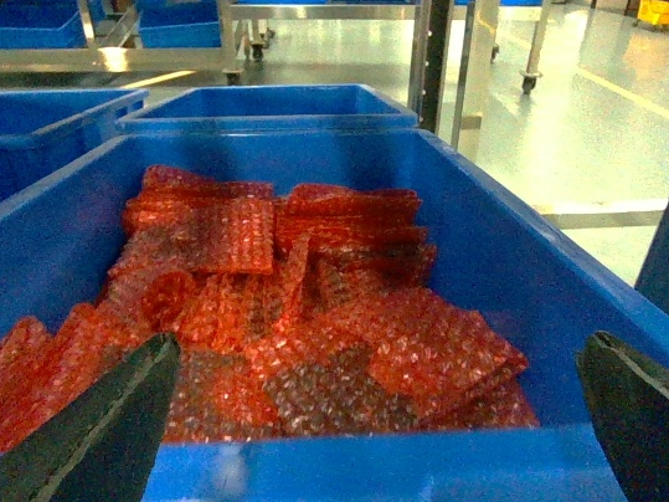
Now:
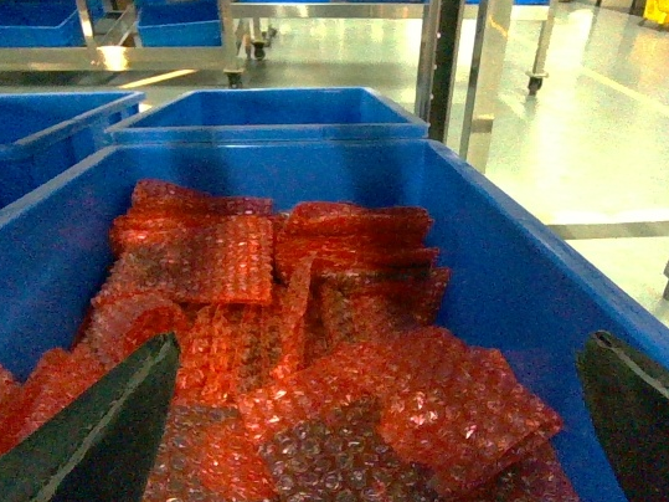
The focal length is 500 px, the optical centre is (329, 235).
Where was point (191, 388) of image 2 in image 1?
[202, 340]
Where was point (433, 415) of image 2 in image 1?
[415, 355]
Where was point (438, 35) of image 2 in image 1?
[429, 33]
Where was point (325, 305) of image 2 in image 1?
[322, 276]
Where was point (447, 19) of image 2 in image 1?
[437, 19]
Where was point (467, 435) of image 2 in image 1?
[443, 370]
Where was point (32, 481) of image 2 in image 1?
on the gripper
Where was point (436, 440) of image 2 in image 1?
[416, 375]
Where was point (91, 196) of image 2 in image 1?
[106, 179]
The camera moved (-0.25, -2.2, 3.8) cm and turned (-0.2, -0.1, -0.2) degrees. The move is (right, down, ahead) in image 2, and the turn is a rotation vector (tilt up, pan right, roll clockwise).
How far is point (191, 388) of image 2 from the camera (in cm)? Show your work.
Match in image 1: (202, 340)
Lens distortion: small
Corrected for the turn = (202, 340) rotated by (0.2, 0.1, 0.2) degrees = (203, 338)
Disparity in y = 338 - 388 = -50 px
Pixels from centre = 338 - 235 = 103 px
Depth = (focal length * move down - pixels from centre * move ahead) / disparity = (500 * (-2.2) - 103 * 3.8) / (-50) = (-1100 - 391.4) / (-50) = -1491.4 / (-50) = 29.8 cm
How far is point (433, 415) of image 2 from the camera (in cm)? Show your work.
Match in image 1: (415, 355)
Lens distortion: small
Corrected for the turn = (415, 355) rotated by (0.2, 0.1, 0.2) degrees = (415, 353)
Disparity in y = 353 - 415 = -62 px
Pixels from centre = 353 - 235 = 118 px
Depth = (focal length * move down - pixels from centre * move ahead) / disparity = (500 * (-2.2) - 118 * 3.8) / (-62) = (-1100 - 448.4) / (-62) = -1548.4 / (-62) = 25.0 cm
